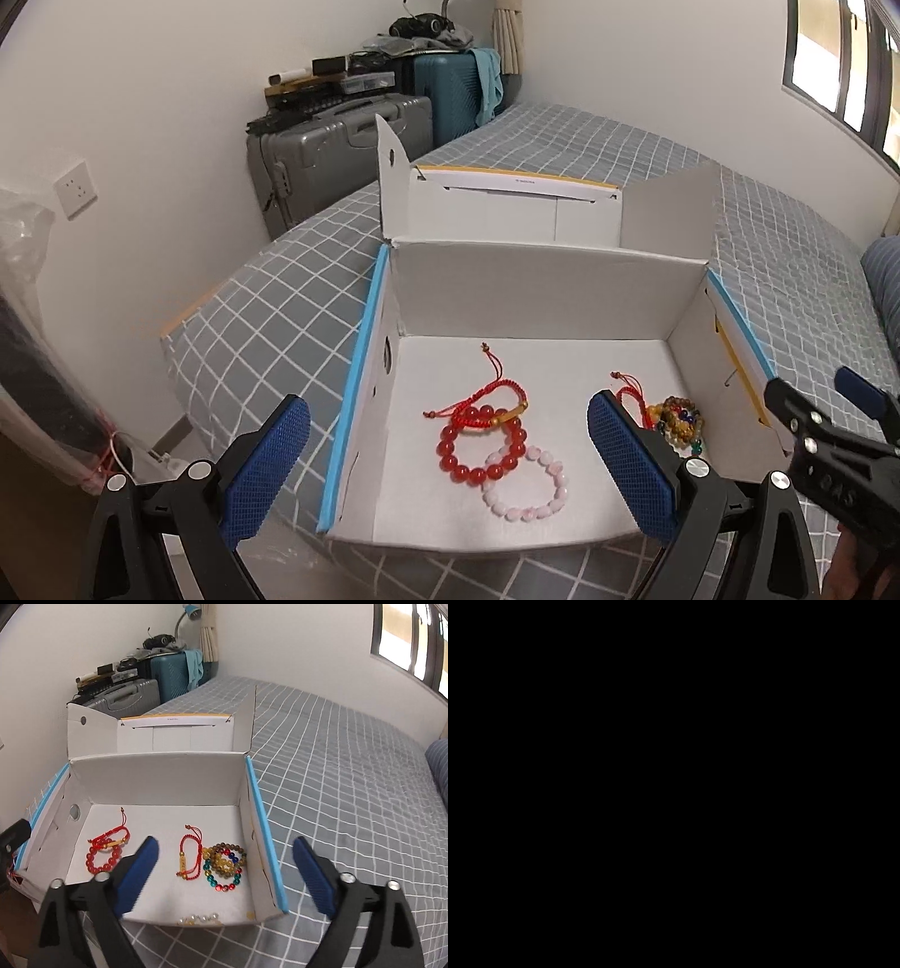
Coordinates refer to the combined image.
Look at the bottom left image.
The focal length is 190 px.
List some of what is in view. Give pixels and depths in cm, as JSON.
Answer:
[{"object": "white box", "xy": [162, 786], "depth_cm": 31.1}, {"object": "bed", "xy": [343, 774], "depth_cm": 46.4}]

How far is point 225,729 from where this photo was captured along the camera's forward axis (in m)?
0.489

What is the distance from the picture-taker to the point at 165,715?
47.0 centimetres

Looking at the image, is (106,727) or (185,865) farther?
(106,727)

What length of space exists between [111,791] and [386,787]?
757 millimetres

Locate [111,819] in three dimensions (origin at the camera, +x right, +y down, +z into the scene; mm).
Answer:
(-220, 63, 309)

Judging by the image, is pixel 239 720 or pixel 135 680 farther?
pixel 135 680

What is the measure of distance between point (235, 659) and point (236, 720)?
0.869m

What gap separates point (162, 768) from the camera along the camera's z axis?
0.285 meters

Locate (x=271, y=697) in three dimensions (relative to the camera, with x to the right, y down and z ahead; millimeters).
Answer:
(240, -457, 861)

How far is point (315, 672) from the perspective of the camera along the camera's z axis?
0.835 metres

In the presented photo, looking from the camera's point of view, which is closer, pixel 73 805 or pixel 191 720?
pixel 73 805

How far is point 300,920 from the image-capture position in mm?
194

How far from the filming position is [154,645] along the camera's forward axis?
75.1cm

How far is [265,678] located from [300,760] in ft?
2.604

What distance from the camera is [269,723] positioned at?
68.1cm

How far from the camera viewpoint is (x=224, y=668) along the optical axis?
1.084 meters

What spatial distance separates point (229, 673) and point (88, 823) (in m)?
1.205
